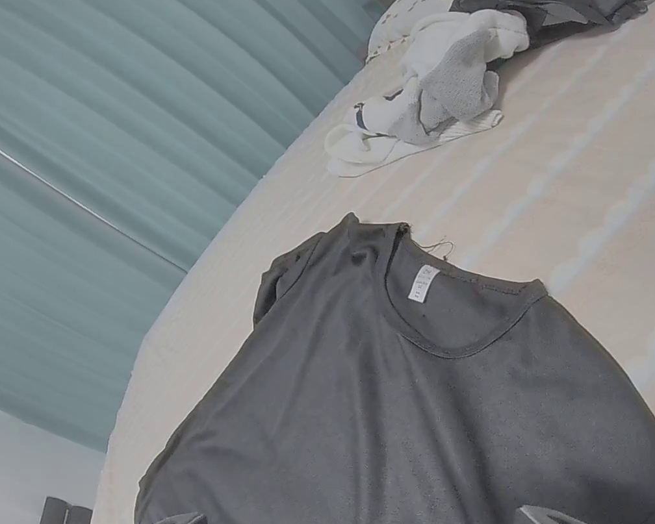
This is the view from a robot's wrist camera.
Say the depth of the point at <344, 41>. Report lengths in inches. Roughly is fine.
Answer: Approximately 60 inches.
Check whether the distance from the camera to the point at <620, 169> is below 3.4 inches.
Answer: nope
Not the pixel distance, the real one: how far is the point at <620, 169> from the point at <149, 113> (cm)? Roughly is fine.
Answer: Around 171 centimetres, point to point.
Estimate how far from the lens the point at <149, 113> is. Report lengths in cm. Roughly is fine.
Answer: It's roughly 144 centimetres from the lens.
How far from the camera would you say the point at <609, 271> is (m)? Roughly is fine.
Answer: Estimated at 0.16 metres.
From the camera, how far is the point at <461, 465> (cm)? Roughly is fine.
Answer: The depth is 15 centimetres.
